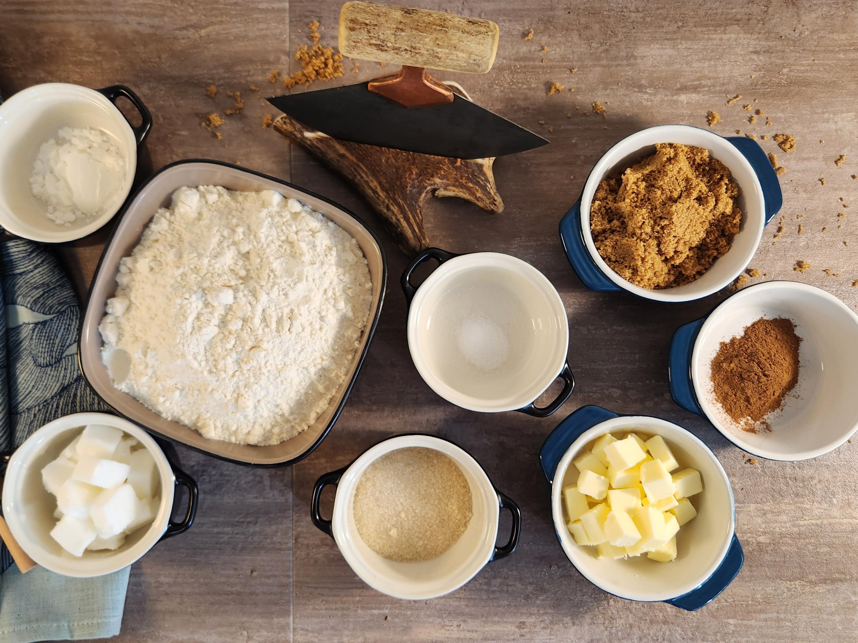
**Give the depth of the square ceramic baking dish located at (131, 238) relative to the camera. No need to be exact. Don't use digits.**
four hundred thirty-one millimetres

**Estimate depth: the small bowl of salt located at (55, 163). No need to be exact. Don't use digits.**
four hundred forty millimetres

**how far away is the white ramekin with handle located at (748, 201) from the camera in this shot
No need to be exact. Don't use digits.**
four hundred twenty-seven millimetres

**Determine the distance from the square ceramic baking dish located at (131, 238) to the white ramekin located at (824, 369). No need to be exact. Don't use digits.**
four hundred fifty-two millimetres

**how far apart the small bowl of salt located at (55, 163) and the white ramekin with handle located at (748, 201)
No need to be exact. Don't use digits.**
four hundred thirty millimetres

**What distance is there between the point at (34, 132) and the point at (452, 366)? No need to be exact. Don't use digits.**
three hundred six millimetres

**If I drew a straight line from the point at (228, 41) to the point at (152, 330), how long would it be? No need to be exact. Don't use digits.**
two hundred eight millimetres

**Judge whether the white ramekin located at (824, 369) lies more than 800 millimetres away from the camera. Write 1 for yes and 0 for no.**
0

